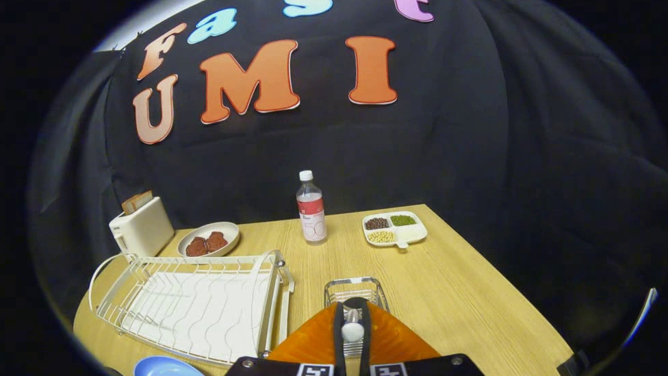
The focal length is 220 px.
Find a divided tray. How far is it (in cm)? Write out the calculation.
Pixel: (395, 229)
Edge pixels: (364, 234), (425, 226)
Apparent span = sqrt((425 - 364)^2 + (234 - 226)^2) = 62 px
Real span ≈ 14.5 cm
Depth = focal length * real span / apparent span = 220 * 14.5 / 62 = 51.5 cm
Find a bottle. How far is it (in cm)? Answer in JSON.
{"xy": [311, 208], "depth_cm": 46.2}
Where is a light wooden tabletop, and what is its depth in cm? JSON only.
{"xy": [454, 300], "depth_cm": 29.8}
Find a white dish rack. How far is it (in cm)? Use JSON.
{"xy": [197, 303], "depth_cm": 31.5}
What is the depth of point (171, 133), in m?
0.55
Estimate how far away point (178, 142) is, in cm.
56.8
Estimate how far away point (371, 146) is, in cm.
66.2
